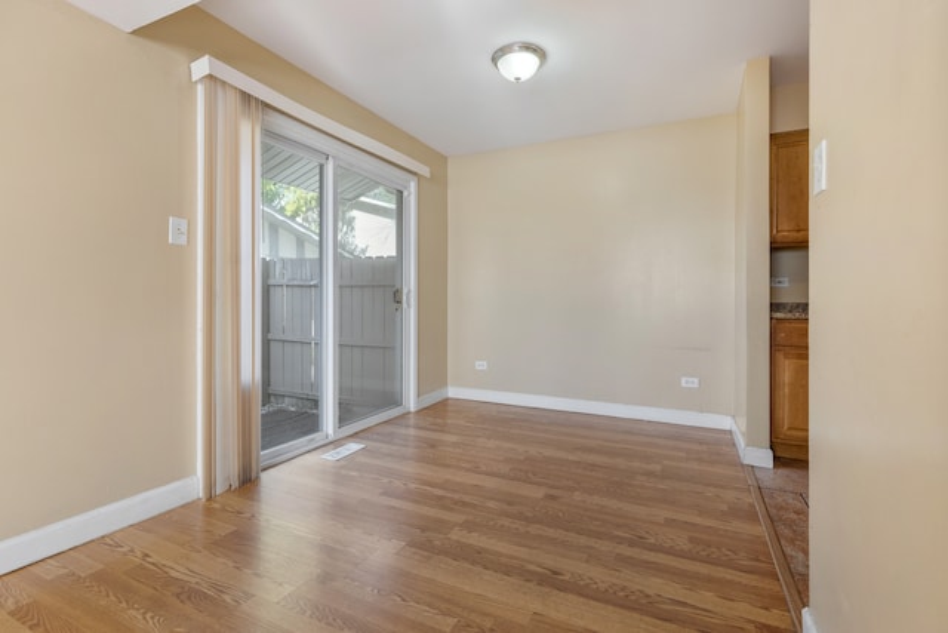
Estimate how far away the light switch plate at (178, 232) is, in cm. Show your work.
Endpoints: (178, 216), (178, 245)
Physical size ~ 15.1 cm
Apparent size = 245 - 216 = 29 px
Focal length ~ 420 px
Distance = focal length * physical size / apparent size = 420 * 15.1 / 29 = 218.7 cm
